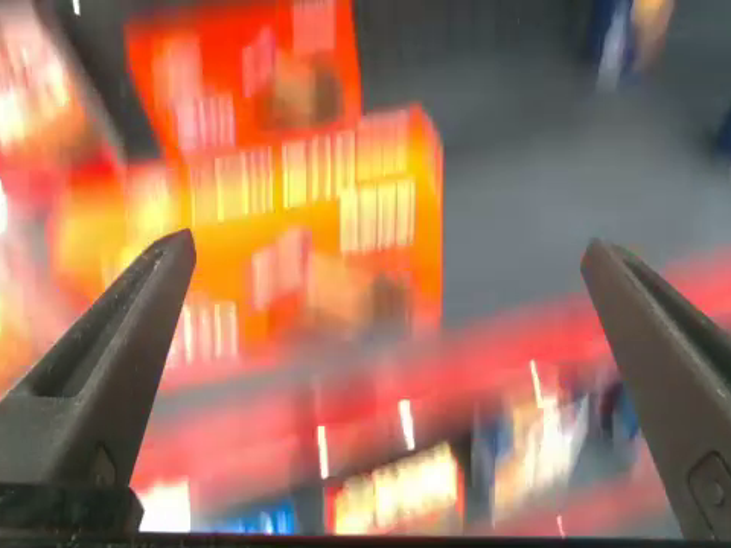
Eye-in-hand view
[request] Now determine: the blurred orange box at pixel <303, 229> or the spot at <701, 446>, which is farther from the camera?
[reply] The blurred orange box at pixel <303, 229> is further away.
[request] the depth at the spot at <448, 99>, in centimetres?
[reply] I'd say 45.1cm.
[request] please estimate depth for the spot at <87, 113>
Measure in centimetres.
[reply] I'd say 36.7cm.
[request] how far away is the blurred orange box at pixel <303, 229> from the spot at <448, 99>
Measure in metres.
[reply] Somewhere around 0.291m.
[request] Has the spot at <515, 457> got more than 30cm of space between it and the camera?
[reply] Yes.
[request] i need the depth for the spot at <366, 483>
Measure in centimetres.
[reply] It's about 57.3cm away.
